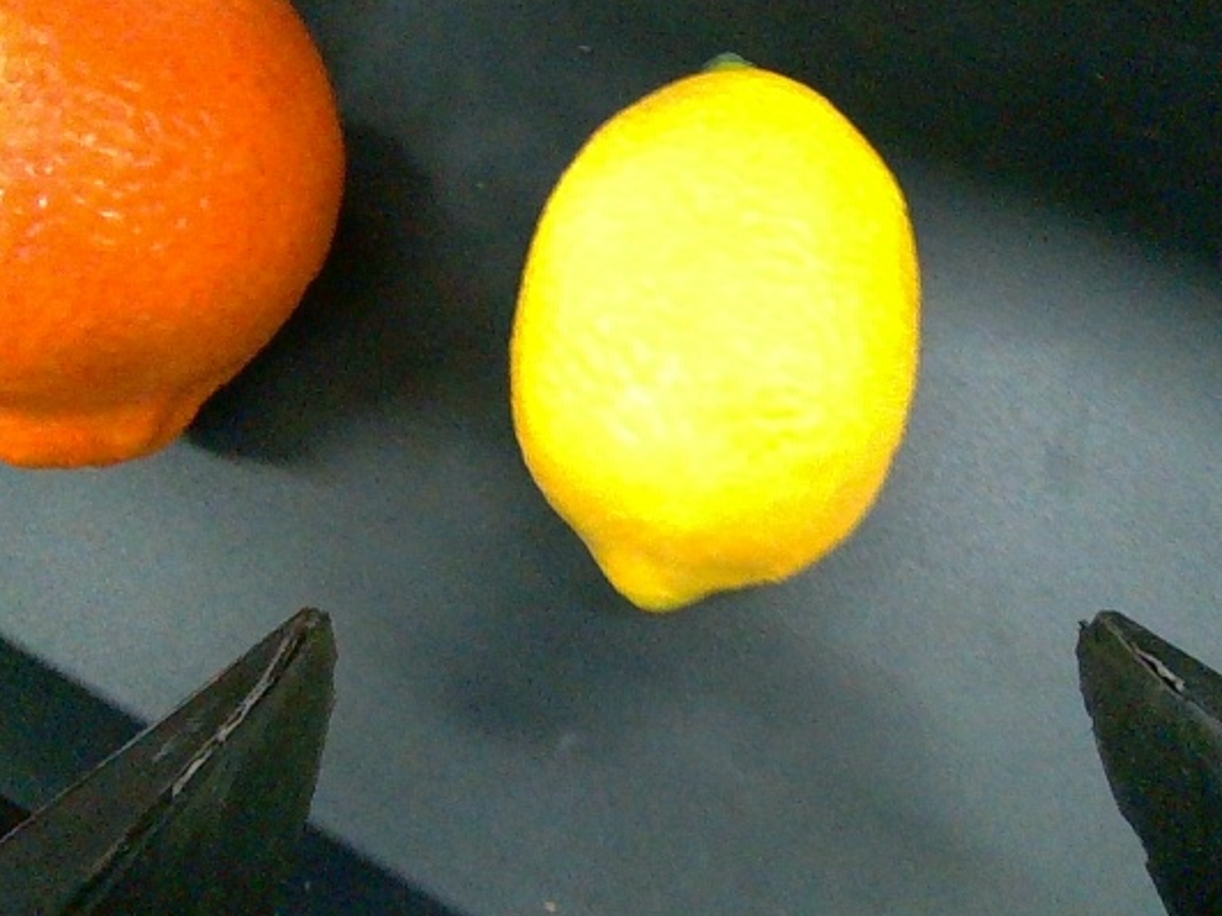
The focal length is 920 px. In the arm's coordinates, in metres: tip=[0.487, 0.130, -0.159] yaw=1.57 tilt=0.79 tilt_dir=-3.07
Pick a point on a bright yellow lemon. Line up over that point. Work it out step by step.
Bright yellow lemon: at (714, 325)
Where the gripper would land: (690, 660)
Gap right in the picture ≈ 0.003 m
Gap up in the picture ≈ 0.037 m
Picture right, in the arm's axes = (cos(yaw), sin(yaw)) = (cos(1.57), sin(1.57)) = (0.001, 1.000)
Picture up, in the arm's axes = (-sin(yaw), cos(yaw)) = (-1.000, 0.001)
Move = gap right × picture right + gap up × picture up = 0.003 × (0.001, 1.000) + 0.037 × (-1.000, 0.001) = (-0.037, 0.003) m
Goal = tip + move = (0.487, 0.130) + (-0.037, 0.003) = (0.450, 0.133) m
Length of the move = √((-0.037)² + 0.003²) = 0.037 m
Lined up to begin with (within 0.02 m)? 0.037 ≥ 0.02, so no
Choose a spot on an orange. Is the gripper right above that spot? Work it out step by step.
Orange: at (86, 153)
Where the gripper would land: (690, 660)
Gap right in the picture ≈ -0.075 m
Gap up in the picture ≈ 0.058 m
Picture right, in the arm's axes = (cos(yaw), sin(yaw)) = (cos(1.57), sin(1.57)) = (0.001, 1.000)
Picture up, in the arm's axes = (-sin(yaw), cos(yaw)) = (-1.000, 0.001)
Move = gap right × picture right + gap up × picture up = -0.075 × (0.001, 1.000) + 0.058 × (-1.000, 0.001) = (-0.058, -0.075) m
Goal = tip + move = (0.487, 0.130) + (-0.058, -0.075) = (0.429, 0.055) m
Length of the move = √((-0.058)² + (-0.075)²) = 0.095 m
Lined up (within 0.02 m)? 0.095 ≥ 0.02, so no
